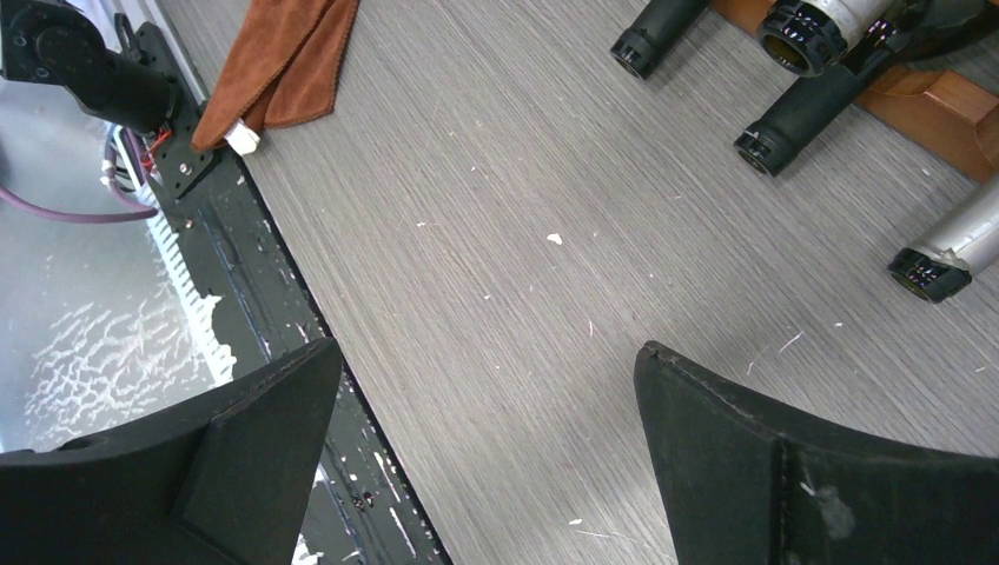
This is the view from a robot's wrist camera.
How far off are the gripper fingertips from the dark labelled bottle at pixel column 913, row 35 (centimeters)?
The dark labelled bottle at pixel column 913, row 35 sits 25.8 centimeters from the gripper's fingertips.

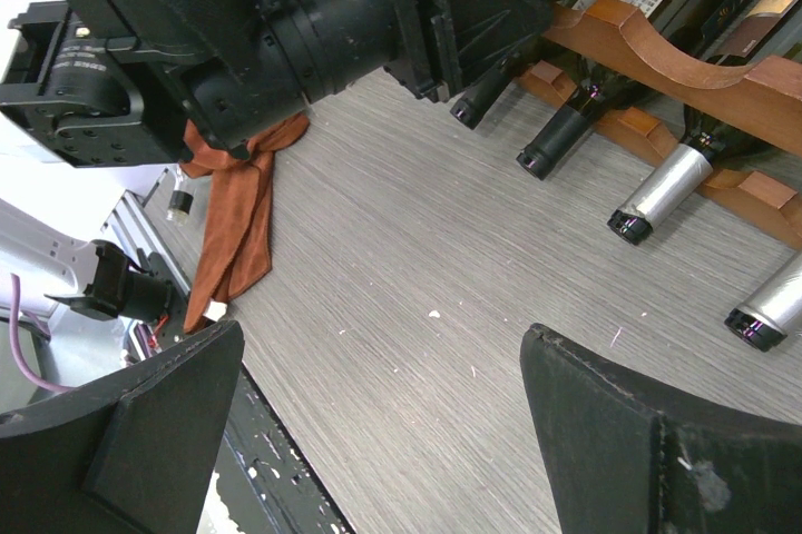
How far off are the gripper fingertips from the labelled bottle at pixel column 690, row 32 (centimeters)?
The labelled bottle at pixel column 690, row 32 sits 31.9 centimeters from the gripper's fingertips.

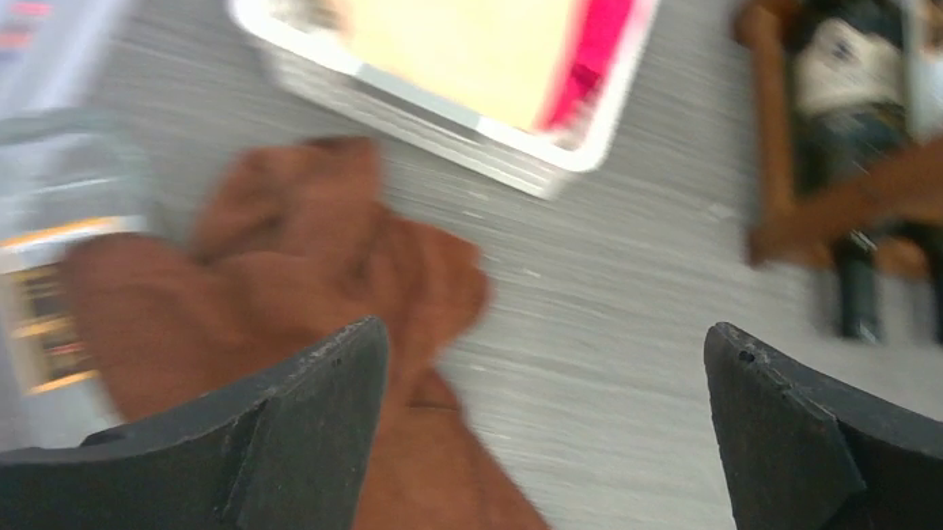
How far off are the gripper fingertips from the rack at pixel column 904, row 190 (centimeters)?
The rack at pixel column 904, row 190 sits 26.1 centimeters from the gripper's fingertips.

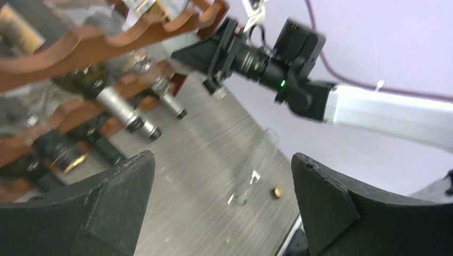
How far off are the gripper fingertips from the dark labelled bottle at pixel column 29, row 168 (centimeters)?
The dark labelled bottle at pixel column 29, row 168 sits 30.6 centimeters from the gripper's fingertips.

